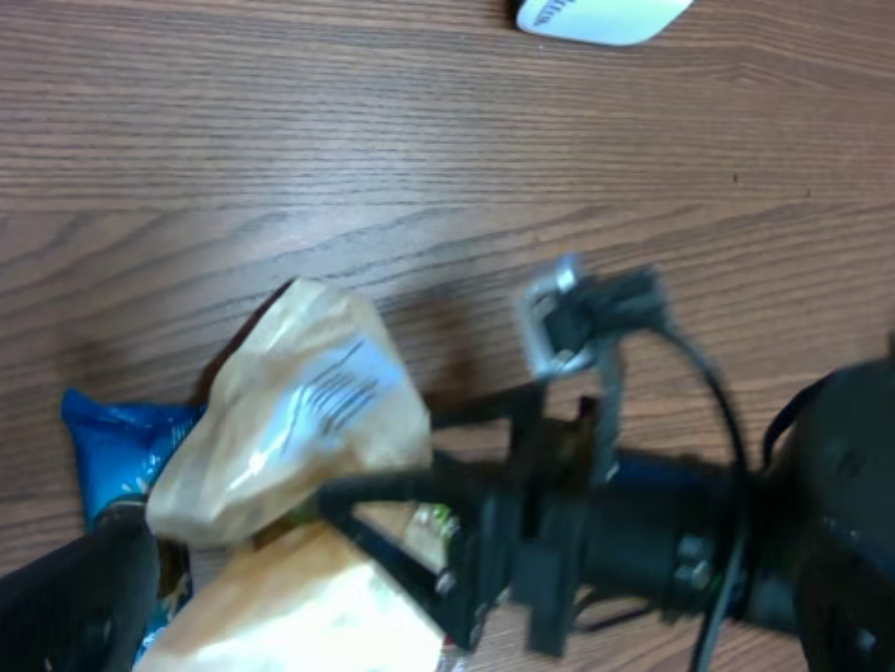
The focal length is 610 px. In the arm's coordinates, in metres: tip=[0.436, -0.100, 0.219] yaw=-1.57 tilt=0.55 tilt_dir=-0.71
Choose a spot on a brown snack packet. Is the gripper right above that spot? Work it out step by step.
Brown snack packet: pixel (317, 411)
Spot straight below the gripper: (312, 399)
Error right in the picture ~ 0.002 m
Error up in the picture ~ -0.006 m
Picture right, in the arm's axes = (cos(yaw), sin(yaw)) = (cos(-1.57), sin(-1.57)) = (0.001, -1.000)
Picture up, in the arm's axes = (-sin(yaw), cos(yaw)) = (1.000, 0.001)
Move = error right * picture right + error up * picture up = 0.002 * (0.001, -1.000) + (-0.006) * (1.000, 0.001) = (-0.006, -0.002) m
Goal = tip + move = (0.436, -0.100) + (-0.006, -0.002) = (0.430, -0.102) m
Length of the move = sqrt((-0.006)**2 + (-0.002)**2) = 0.006 m
Lined up (within 0.02 m)? 0.006 < 0.02, so yes
